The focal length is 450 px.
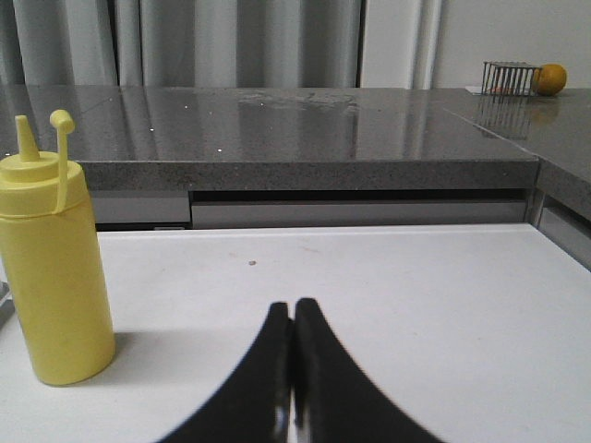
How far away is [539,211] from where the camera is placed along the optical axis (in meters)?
0.611

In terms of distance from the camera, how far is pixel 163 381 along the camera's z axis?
358 mm

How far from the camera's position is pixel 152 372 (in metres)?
0.366

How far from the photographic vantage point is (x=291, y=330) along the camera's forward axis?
9.5 centimetres

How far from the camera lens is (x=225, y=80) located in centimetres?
114.7

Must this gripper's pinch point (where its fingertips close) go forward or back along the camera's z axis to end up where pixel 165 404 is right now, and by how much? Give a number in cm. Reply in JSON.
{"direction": "forward", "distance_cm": 22.1}

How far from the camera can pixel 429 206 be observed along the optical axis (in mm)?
621

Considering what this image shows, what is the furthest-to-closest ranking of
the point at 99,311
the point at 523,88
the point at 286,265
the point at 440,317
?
the point at 523,88, the point at 286,265, the point at 440,317, the point at 99,311

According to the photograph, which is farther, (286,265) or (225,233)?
(225,233)

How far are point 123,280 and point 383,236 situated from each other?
319 mm

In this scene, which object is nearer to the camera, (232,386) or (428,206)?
(232,386)

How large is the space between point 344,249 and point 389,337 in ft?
0.543

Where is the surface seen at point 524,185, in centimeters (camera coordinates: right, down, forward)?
(30.4, -3.4, 59.9)

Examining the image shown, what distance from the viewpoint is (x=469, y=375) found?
36.7cm

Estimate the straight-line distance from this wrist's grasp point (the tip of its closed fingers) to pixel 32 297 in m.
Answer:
0.272

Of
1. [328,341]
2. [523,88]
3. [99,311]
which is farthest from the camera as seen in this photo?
[523,88]

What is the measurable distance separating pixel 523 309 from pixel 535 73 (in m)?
0.788

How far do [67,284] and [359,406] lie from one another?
0.301 m

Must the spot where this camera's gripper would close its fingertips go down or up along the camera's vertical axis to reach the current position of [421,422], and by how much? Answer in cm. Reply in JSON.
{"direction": "down", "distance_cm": 11.8}

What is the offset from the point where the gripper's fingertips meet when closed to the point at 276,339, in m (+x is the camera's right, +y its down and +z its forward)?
(-0.006, -0.006, -0.025)

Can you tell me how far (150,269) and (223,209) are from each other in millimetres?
135

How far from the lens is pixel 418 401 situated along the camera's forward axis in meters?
0.342

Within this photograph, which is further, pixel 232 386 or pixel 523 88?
pixel 523 88

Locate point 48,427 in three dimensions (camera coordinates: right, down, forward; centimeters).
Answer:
(-16.9, 15.0, 31.6)

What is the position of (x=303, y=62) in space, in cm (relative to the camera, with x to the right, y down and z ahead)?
(2.7, -37.0, 113.6)

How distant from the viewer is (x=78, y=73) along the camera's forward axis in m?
1.106

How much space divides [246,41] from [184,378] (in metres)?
0.945
